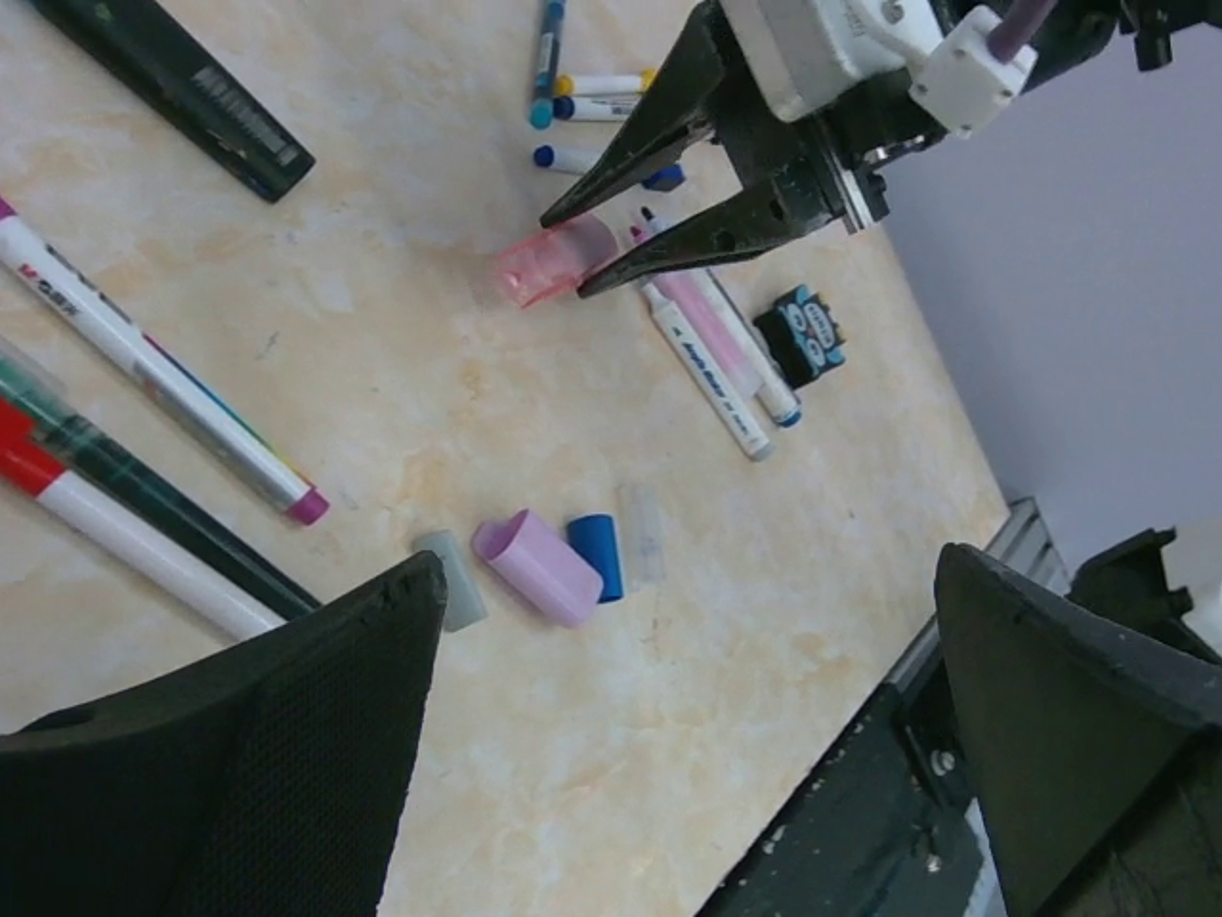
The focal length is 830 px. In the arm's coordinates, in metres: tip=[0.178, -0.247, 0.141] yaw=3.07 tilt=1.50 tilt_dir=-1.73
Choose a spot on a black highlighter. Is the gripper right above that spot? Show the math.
Black highlighter: at (178, 75)
Where the gripper would land: (339, 711)
Gap right in the image: about -0.100 m
Gap up in the image: about 0.155 m
Image right, in the arm's axes = (cos(yaw), sin(yaw)) = (cos(3.07), sin(3.07)) = (-0.997, 0.072)
Image up, in the arm's axes = (-sin(yaw), cos(yaw)) = (-0.072, -0.997)
Move = gap right * image right + gap up * image up = -0.100 * (-0.997, 0.072) + 0.155 * (-0.072, -0.997) = (0.089, -0.162) m
New position = tip + move = (0.178, -0.247) + (0.089, -0.162) = (0.267, -0.409) m
Length of the move = sqrt(0.089^2 + (-0.162)^2) = 0.185 m
Lined up (within 0.02 m)? 0.185 >= 0.02, so no
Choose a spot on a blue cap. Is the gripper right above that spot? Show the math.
Blue cap: at (589, 533)
Where the gripper would land: (339, 711)
Gap right in the image: about 0.072 m
Gap up in the image: about 0.078 m
Image right, in the arm's axes = (cos(yaw), sin(yaw)) = (cos(3.07), sin(3.07)) = (-0.997, 0.072)
Image up, in the arm's axes = (-sin(yaw), cos(yaw)) = (-0.072, -0.997)
Move = gap right * image right + gap up * image up = 0.072 * (-0.997, 0.072) + 0.078 * (-0.072, -0.997) = (-0.077, -0.073) m
New position = tip + move = (0.178, -0.247) + (-0.077, -0.073) = (0.101, -0.320) m
Length of the move = sqrt((-0.077)^2 + (-0.073)^2) = 0.106 m
Lined up (within 0.02 m)? 0.106 >= 0.02, so no
